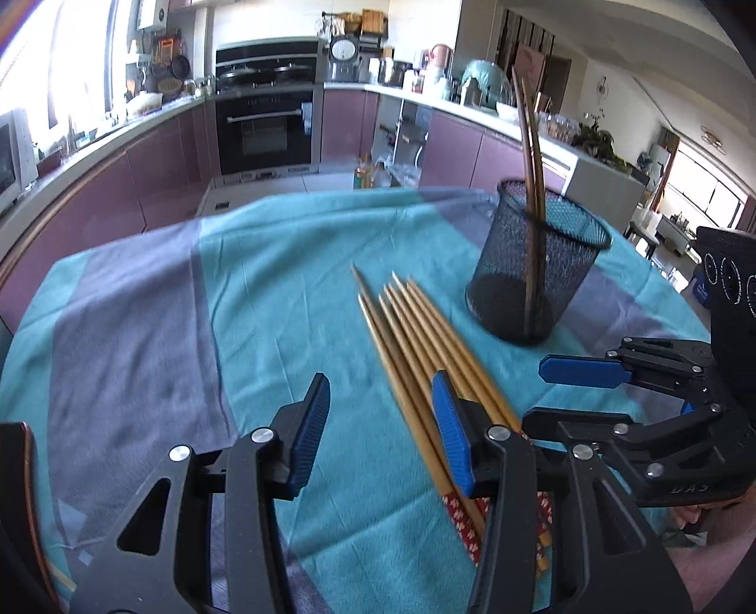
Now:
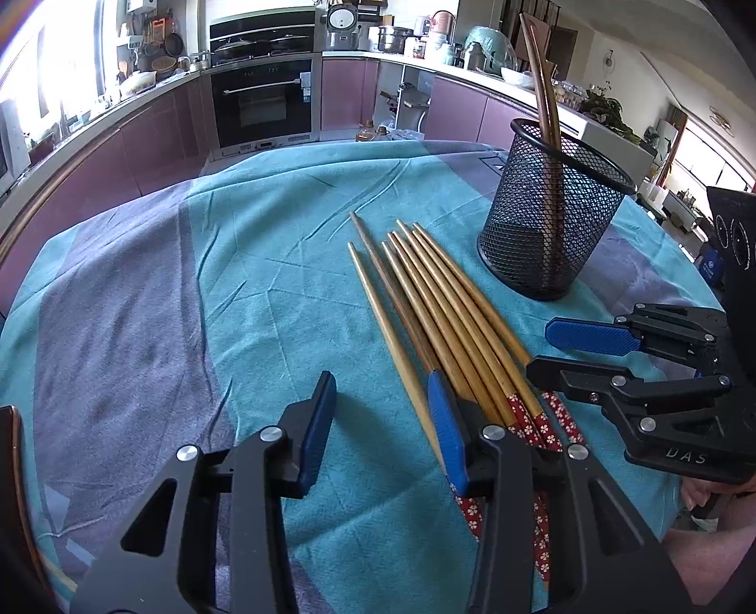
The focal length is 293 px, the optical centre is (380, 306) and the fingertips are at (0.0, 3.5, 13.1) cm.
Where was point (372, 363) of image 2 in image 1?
[369, 405]
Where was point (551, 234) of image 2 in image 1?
[531, 288]
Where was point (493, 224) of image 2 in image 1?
[481, 275]
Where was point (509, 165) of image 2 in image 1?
[495, 222]
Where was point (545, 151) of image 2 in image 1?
[529, 216]
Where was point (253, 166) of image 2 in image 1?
[259, 212]
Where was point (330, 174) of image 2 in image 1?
[331, 225]
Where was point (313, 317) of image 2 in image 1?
[317, 364]
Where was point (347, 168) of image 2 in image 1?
[347, 220]
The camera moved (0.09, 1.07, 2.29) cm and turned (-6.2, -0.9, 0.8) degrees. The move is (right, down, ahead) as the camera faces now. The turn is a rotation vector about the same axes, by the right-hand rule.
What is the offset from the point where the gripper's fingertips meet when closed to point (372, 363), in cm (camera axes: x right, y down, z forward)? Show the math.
Match in image 1: (369, 405)
Lens distortion: small
Without the rotation = (369, 405) rotated by (6.2, 0.9, -0.8) degrees = (375, 371)
Parallax in y = 371 - 363 = 8 px, too small to triangulate
Estimated depth ≈ 13.7 cm
Right of the camera = (x - centre x) * depth / focal length = (372 - 380) * 13.7 / 293 = -0.4 cm
Down from the camera = (y - centre y) * depth / focal length = (363 - 306) * 13.7 / 293 = 2.7 cm
From the fingertips = (right, down, depth) - fingertips = (-0.4, 2.7, 13.7) - (0.0, 3.5, 13.1) = (-0.4, -0.8, 0.6) cm
If I closed now, would that point be between the fingertips? maybe
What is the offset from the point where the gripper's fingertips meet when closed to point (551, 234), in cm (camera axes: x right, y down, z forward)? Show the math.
Match in image 1: (531, 288)
Lens distortion: too large to triangulate
Estimated depth ≈ 14.4 cm
Right of the camera ≈ 9.8 cm
Down from the camera ≈ -4.1 cm
From the fingertips = (right, down, depth) - fingertips = (9.8, -4.1, 14.4) - (0.0, 3.5, 13.1) = (9.8, -7.6, 1.3) cm
If I closed now, would that point be between the fingertips? no
